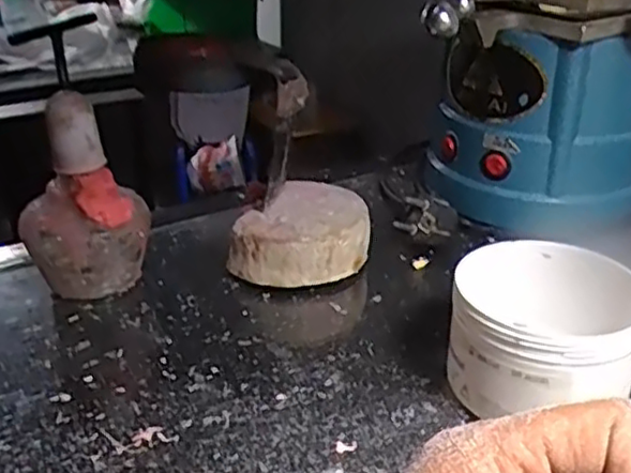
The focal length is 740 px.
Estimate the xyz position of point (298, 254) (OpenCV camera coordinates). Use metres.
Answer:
(-0.010, 0.011, 0.452)

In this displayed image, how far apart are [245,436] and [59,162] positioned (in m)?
0.196

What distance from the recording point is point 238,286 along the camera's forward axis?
1.546 feet

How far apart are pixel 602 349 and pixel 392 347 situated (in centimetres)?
12.5

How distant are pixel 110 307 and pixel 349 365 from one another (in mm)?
156

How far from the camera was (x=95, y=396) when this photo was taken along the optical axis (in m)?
0.376

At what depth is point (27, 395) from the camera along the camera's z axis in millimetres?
379

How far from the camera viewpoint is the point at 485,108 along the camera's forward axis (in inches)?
20.68

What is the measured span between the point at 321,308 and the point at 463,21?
19.9cm

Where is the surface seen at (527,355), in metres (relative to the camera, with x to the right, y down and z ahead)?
(0.095, 0.053, 0.326)

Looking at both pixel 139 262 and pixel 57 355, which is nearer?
pixel 57 355

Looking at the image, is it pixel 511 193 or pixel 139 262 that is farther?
pixel 511 193

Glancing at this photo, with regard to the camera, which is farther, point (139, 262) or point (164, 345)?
point (139, 262)

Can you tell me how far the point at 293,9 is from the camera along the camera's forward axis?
107.5 centimetres

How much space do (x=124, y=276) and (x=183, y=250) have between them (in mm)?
64

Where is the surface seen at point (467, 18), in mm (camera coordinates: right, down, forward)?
(95, -136, 456)

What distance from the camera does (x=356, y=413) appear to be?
362mm

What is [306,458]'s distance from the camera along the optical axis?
335mm

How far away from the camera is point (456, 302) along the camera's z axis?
1.176ft

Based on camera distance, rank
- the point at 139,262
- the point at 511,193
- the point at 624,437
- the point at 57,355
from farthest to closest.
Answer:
the point at 511,193 → the point at 139,262 → the point at 57,355 → the point at 624,437

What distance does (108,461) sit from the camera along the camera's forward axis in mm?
334

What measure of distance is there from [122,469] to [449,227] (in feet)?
0.881

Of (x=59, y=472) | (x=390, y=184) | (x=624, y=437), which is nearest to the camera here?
(x=624, y=437)
